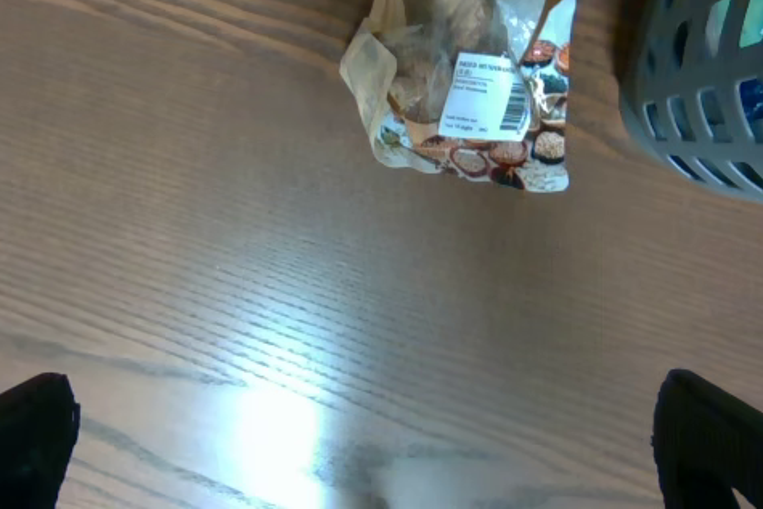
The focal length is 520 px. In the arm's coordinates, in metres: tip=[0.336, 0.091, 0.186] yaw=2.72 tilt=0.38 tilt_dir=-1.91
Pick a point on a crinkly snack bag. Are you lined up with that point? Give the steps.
Crinkly snack bag: at (465, 68)
Spot straight below the gripper: (334, 251)
Gap right in the image ~ 0.061 m
Gap up in the image ~ 0.093 m
Image right, in the arm's axes = (cos(yaw), sin(yaw)) = (cos(2.72), sin(2.72)) = (-0.912, 0.409)
Image up, in the arm's axes = (-sin(yaw), cos(yaw)) = (-0.409, -0.912)
Move = gap right * image right + gap up * image up = 0.061 * (-0.912, 0.409) + 0.093 * (-0.409, -0.912) = (-0.094, -0.060) m
Target = tip + move = (0.336, 0.091) + (-0.094, -0.060) = (0.242, 0.031) m
Length of the move = sqrt((-0.094)**2 + (-0.060)**2) = 0.112 m
Lined up (within 0.02 m)? 0.112 >= 0.02, so no
